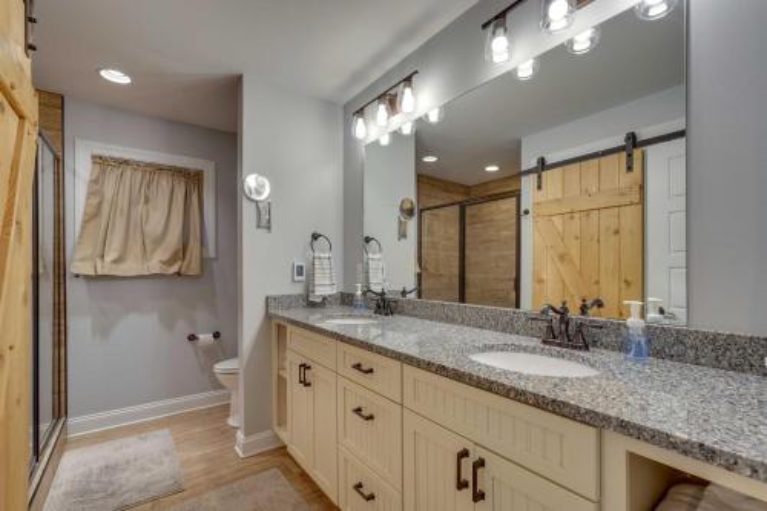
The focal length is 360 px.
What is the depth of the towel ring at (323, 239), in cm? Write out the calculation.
Edge pixels: (309, 242), (331, 242)
Actual size ≈ 15.5 cm
Size in pixels = 331 − 309 = 22 px
Distance = focal length × actual size ÷ size in pixels = 360 × 15.5 ÷ 22 = 253.6 cm
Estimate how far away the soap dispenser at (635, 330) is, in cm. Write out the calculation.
Edge pixels: (635, 300), (637, 359)
Actual size ≈ 18.0 cm
Size in pixels = √((637 − 635)² + (359 − 300)²) = 59 px
Distance = focal length × actual size ÷ size in pixels = 360 × 18.0 ÷ 59 = 109.8 cm
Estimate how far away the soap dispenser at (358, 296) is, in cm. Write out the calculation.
Edge pixels: (356, 283), (360, 309)
Actual size ≈ 17.2 cm
Size in pixels = √((360 − 356)² + (309 − 283)²) = 26 px
Distance = focal length × actual size ÷ size in pixels = 360 × 17.2 ÷ 26 = 238.2 cm
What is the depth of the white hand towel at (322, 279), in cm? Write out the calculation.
Edge pixels: (319, 251), (318, 301)
Actual size ≈ 33.3 cm
Size in pixels = √((319 − 318)² + (301 − 251)²) = 50 px
Distance = focal length × actual size ÷ size in pixels = 360 × 33.3 ÷ 50 = 239.8 cm
